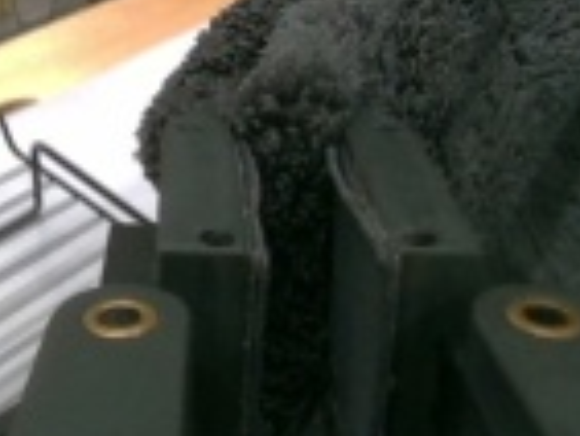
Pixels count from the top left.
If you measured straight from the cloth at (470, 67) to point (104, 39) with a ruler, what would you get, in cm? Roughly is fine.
52 cm

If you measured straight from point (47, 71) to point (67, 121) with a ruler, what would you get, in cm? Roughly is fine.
9 cm

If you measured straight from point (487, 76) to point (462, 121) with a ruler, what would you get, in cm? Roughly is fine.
1 cm

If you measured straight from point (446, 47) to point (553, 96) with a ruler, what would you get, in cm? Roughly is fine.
3 cm

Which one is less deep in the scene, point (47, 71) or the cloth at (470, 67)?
The cloth at (470, 67)

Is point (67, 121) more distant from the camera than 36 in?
Nope

